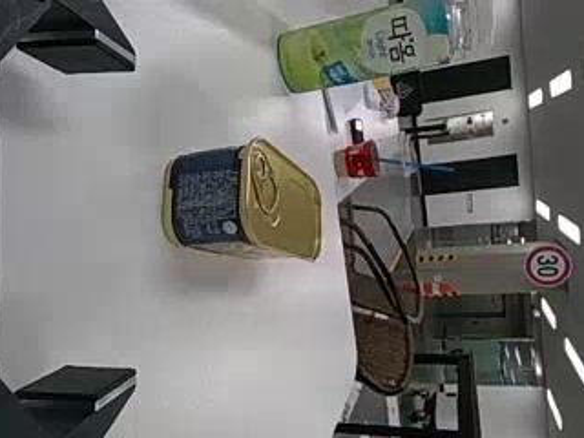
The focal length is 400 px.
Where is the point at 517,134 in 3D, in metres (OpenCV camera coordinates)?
(4.507, -1.701, 7.502)

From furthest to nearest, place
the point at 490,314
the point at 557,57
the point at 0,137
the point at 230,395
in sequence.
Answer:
1. the point at 490,314
2. the point at 557,57
3. the point at 230,395
4. the point at 0,137

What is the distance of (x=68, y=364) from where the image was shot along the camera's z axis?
0.492 ft

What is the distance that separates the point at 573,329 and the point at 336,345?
696.4 centimetres

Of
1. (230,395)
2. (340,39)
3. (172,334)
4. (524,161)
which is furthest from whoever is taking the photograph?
(524,161)

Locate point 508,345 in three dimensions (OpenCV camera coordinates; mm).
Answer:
(4690, 2759, 8163)

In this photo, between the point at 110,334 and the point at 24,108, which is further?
the point at 110,334

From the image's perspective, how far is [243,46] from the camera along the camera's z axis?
11.71 inches

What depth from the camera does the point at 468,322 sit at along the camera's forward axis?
856.4cm

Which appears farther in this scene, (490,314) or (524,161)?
(490,314)

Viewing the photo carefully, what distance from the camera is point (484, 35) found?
0.981 feet

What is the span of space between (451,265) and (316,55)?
18.874ft

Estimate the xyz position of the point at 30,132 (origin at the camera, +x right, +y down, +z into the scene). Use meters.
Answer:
(-0.090, -0.030, 0.145)

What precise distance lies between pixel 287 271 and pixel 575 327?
701.4cm

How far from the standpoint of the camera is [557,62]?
5.388 metres

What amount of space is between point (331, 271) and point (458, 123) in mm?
8576

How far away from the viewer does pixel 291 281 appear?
338 mm

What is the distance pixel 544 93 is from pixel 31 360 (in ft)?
24.882

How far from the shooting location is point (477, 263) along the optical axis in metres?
5.185

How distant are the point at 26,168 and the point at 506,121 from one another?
8.856 meters

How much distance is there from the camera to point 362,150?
814mm

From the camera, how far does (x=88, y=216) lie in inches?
6.44

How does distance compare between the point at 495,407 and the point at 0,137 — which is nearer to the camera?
the point at 0,137
